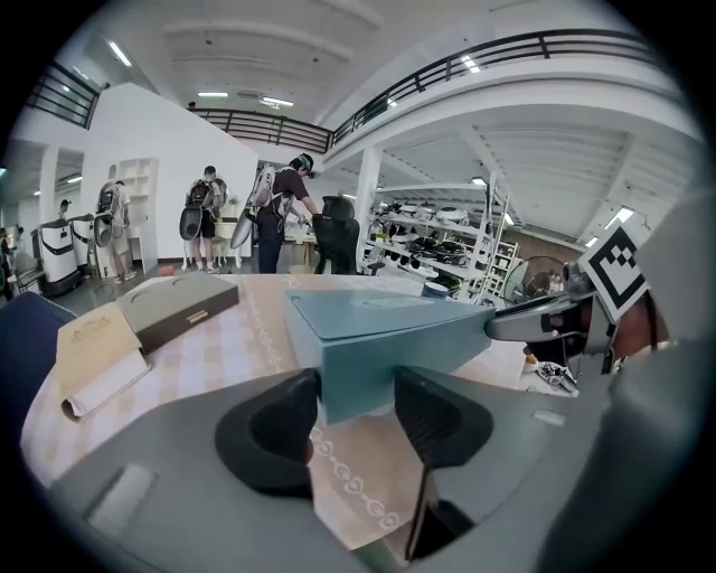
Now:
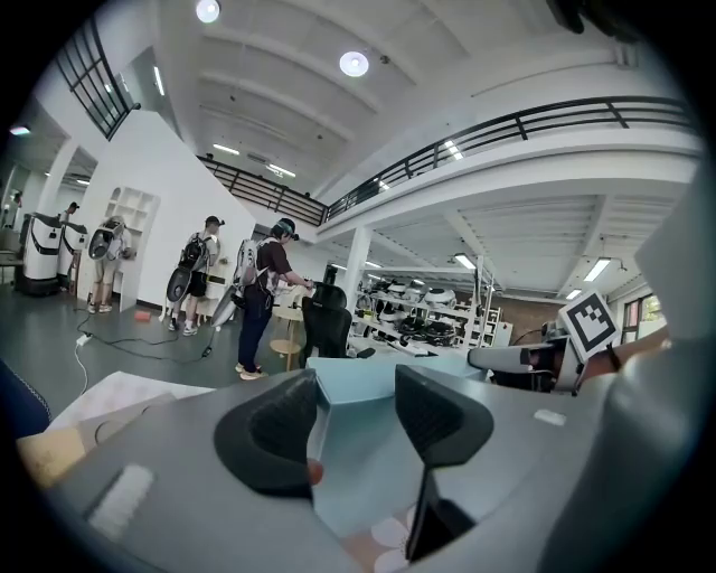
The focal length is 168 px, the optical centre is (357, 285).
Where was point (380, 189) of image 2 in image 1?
[388, 107]
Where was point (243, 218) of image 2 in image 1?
[245, 157]
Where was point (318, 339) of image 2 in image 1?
[330, 252]
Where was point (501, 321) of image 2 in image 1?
[517, 257]
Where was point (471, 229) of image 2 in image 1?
[489, 151]
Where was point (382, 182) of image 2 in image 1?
[389, 100]
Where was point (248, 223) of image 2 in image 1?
[252, 159]
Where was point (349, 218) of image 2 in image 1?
[356, 140]
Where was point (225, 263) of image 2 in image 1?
[235, 203]
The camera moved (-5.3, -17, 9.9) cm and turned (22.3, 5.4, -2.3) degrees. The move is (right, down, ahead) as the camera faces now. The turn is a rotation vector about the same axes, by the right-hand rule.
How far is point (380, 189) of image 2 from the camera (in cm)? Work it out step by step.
In image 1: (388, 107)
Lens distortion: too large to triangulate
Depth ≈ 338.2 cm
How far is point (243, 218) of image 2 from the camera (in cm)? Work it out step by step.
In image 1: (245, 157)
Lens distortion: too large to triangulate
Depth ≈ 260.4 cm
